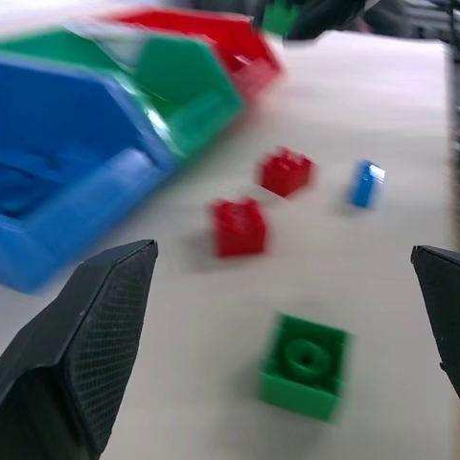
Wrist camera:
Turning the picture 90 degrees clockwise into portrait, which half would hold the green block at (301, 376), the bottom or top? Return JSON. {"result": "bottom"}
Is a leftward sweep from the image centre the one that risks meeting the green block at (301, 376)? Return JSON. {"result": "no"}
